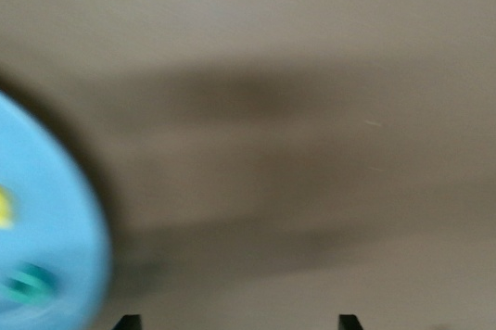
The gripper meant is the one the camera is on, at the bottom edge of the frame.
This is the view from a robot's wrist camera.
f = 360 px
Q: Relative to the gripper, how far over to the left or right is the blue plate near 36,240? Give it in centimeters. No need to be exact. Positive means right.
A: -12
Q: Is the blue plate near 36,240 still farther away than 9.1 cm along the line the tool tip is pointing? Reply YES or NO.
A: NO.
